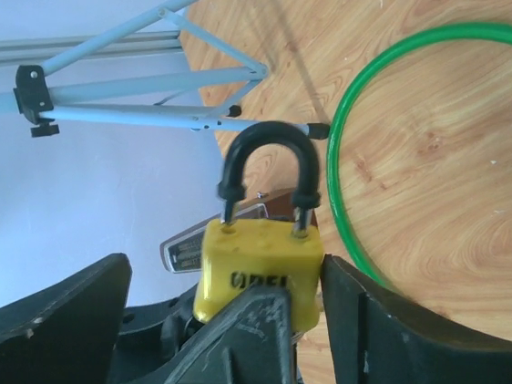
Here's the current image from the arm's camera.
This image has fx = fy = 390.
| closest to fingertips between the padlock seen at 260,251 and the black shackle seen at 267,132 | padlock |
